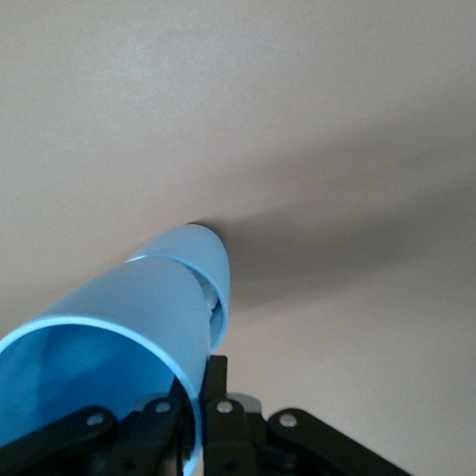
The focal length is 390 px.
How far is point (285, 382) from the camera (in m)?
0.368
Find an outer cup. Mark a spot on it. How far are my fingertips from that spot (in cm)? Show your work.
Where the fingertips would meet: at (205, 379), depth ≈ 16.4 cm
Outer cup: at (110, 346), depth ≈ 20.5 cm
Forward = object depth - fingertip depth = 20.5 - 16.4 = 4.1 cm
Right of the fingertips ≈ -5.3 cm
Down from the fingertips ≈ -0.2 cm
Total distance = sqrt(forward^2 + right^2 + down^2) = sqrt(4.1^2 + (-5.3)^2 + (-0.2)^2) = 6.7 cm
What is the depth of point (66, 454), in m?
0.098
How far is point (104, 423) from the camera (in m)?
0.108
